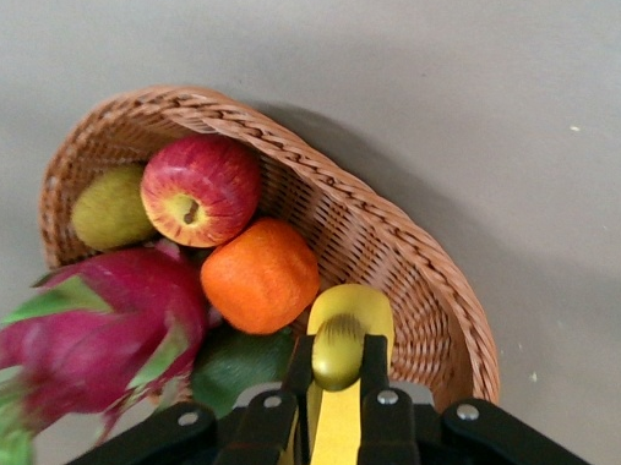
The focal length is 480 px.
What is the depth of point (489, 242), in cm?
31.9
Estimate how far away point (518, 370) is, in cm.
33.6
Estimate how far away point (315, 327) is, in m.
0.165
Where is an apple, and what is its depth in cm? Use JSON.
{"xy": [202, 180], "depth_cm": 28.6}
